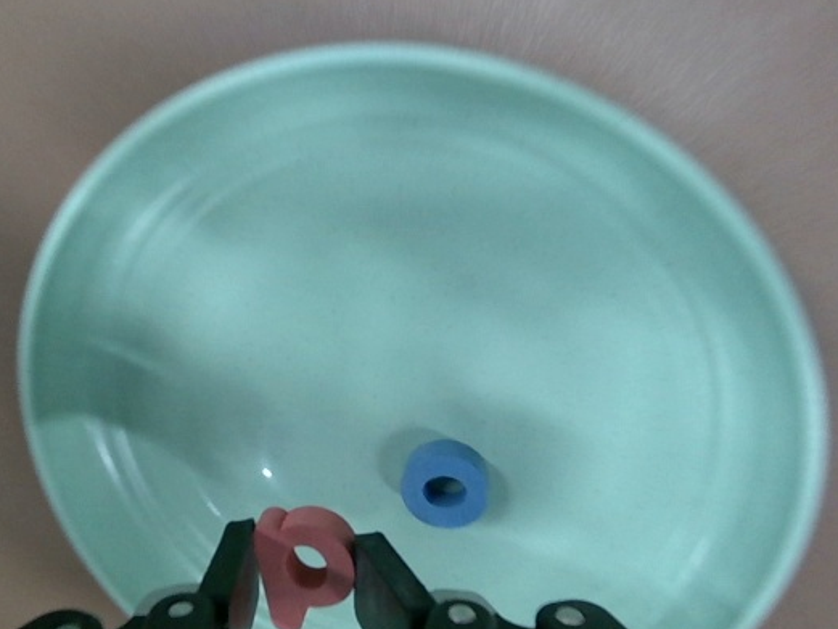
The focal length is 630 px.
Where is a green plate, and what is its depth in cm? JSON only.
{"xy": [353, 254], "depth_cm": 15.1}
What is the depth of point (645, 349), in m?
0.145
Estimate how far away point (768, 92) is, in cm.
13.0
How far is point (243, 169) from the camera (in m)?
0.141
